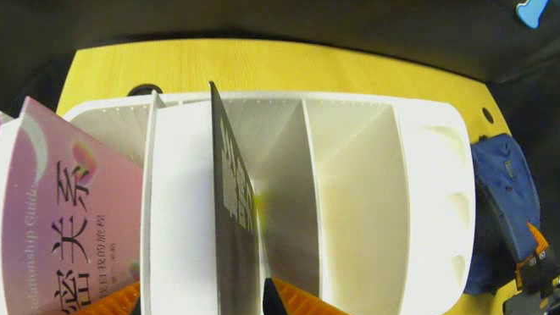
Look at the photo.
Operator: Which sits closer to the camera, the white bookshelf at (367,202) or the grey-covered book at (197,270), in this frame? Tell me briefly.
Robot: The grey-covered book is closer to the camera.
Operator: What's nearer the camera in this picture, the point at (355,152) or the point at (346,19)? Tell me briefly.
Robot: Closer: the point at (355,152)
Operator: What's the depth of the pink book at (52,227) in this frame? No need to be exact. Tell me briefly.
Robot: About 3 inches from the camera.
